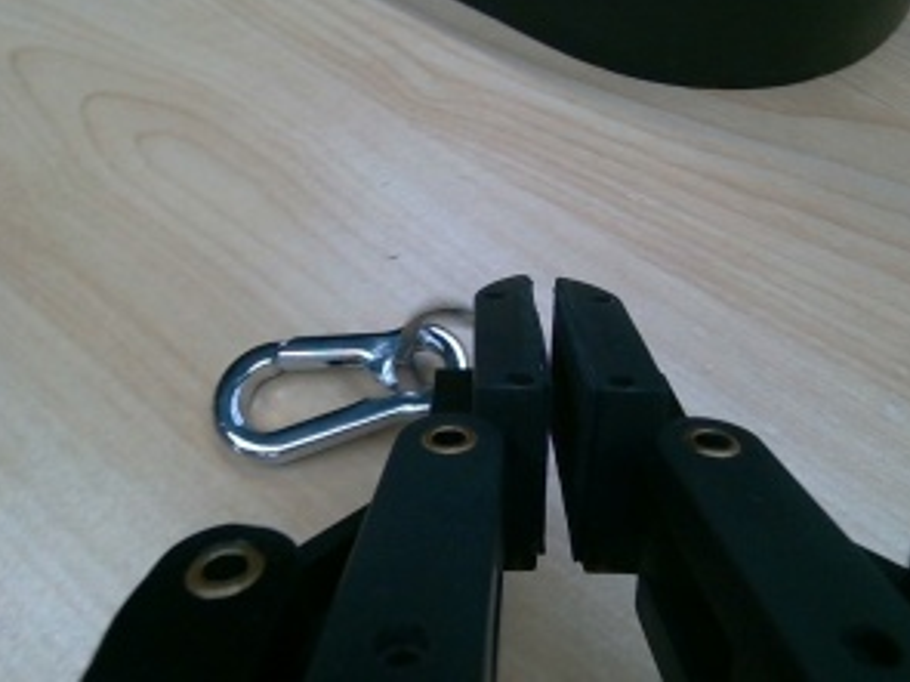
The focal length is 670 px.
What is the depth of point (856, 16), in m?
0.169
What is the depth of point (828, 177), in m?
0.168
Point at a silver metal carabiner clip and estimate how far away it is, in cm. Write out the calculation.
Pixel: (380, 350)
Edge pixels: (216, 423), (458, 342)
Size in pixels = sqrt((458 - 216)^2 + (423 - 342)^2) = 255 px
Physical size ≈ 4.9 cm
Distance from the camera = focal length * physical size / size in pixels = 670 * 4.9 / 255 = 12.9 cm
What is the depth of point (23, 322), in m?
0.139
